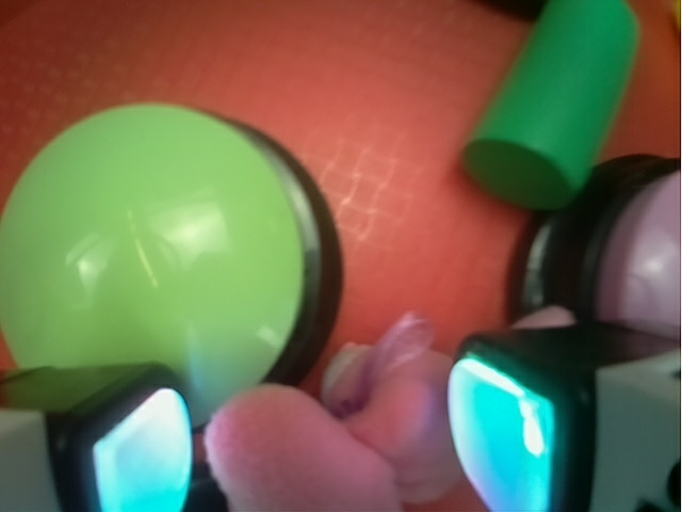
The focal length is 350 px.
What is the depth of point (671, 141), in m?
0.102
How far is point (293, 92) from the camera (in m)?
0.109
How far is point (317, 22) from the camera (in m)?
0.112
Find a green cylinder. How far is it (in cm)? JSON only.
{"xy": [559, 102], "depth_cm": 7.7}
